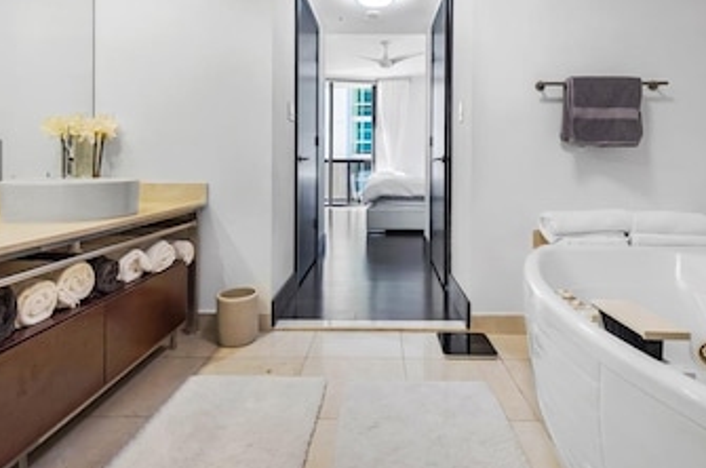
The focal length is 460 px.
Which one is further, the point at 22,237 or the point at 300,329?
the point at 300,329

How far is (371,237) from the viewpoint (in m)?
5.38

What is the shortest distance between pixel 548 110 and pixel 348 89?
6000 millimetres

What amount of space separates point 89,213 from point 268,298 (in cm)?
105

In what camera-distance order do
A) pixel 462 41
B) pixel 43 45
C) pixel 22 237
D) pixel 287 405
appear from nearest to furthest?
pixel 22 237 < pixel 287 405 < pixel 43 45 < pixel 462 41

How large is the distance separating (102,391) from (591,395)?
60.5 inches

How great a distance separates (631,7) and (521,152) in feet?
3.06

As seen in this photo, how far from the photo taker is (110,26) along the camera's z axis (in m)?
2.32

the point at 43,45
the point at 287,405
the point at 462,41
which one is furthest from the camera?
the point at 462,41

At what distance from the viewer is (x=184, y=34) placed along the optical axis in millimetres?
2322

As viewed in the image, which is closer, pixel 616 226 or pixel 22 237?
pixel 22 237

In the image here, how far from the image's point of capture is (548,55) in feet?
7.29

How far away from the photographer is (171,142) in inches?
94.9

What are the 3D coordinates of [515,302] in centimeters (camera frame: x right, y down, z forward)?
(87, 33, 242)

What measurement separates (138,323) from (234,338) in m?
0.54

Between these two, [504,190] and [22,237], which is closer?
[22,237]

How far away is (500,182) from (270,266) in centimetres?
130

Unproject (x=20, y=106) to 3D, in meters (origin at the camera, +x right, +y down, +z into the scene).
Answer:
(-1.47, -0.59, 2.04)

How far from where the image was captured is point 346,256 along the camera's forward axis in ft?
14.3

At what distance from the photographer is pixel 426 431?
1.59m

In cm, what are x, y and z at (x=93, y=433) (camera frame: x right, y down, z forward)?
(-85, 64, 163)

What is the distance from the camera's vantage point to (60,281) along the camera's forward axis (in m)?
1.47

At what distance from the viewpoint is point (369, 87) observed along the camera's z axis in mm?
7797
